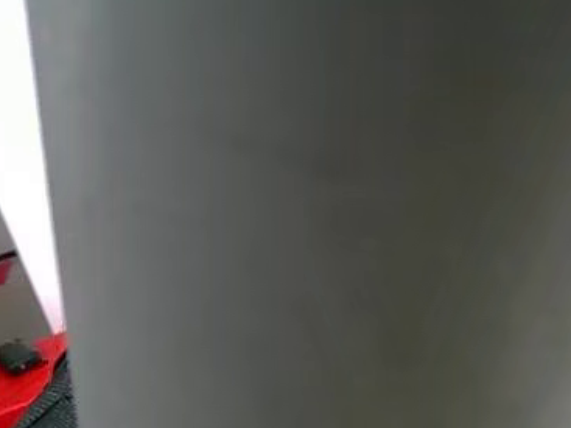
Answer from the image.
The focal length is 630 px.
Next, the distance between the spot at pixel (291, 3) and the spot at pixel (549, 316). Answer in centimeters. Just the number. 2.9
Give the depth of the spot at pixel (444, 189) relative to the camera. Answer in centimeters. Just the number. 4.4
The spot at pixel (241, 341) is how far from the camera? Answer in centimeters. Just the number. 4.8
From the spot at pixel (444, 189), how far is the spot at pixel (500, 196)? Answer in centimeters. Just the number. 0.4
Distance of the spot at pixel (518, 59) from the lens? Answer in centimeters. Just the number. 4.2
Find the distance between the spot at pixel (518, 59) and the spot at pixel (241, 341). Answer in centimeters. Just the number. 2.7
